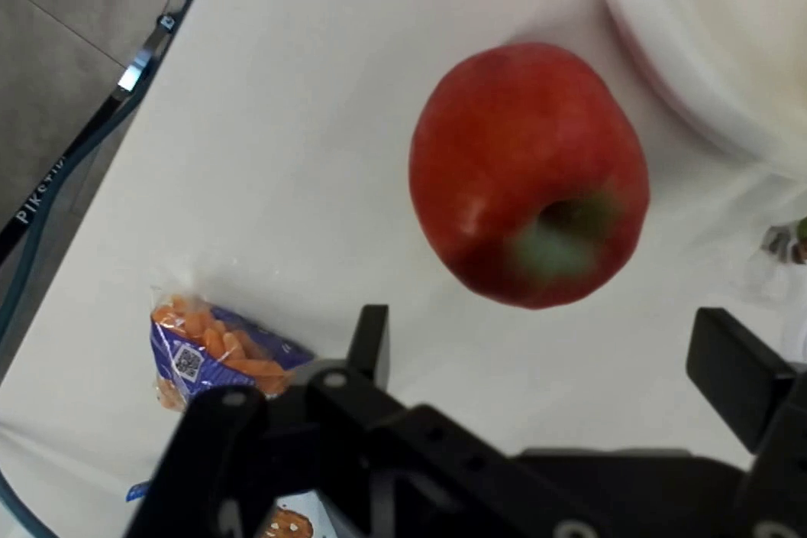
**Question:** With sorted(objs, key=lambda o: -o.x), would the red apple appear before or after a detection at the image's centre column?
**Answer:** before

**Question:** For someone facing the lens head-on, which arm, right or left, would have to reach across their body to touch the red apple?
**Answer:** right

